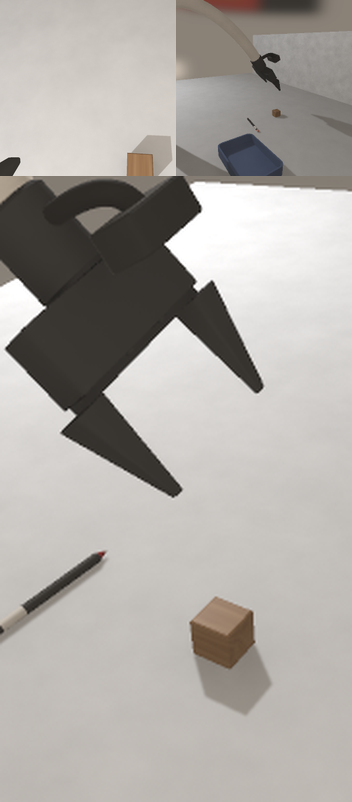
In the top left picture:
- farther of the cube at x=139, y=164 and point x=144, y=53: point x=144, y=53
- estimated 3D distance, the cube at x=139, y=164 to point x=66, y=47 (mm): 240
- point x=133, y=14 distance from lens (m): 0.37
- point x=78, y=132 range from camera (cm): 28
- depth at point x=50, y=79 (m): 0.33
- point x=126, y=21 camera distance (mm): 360
